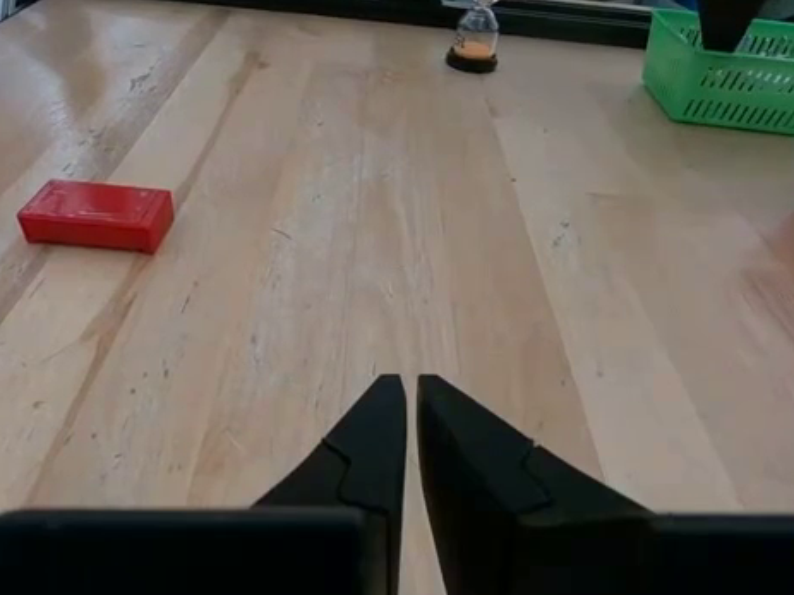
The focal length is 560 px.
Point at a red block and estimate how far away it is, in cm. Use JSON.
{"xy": [79, 213], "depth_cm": 25.9}
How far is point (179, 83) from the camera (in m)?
0.42
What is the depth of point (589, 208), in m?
0.33
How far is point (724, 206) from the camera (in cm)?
34.5
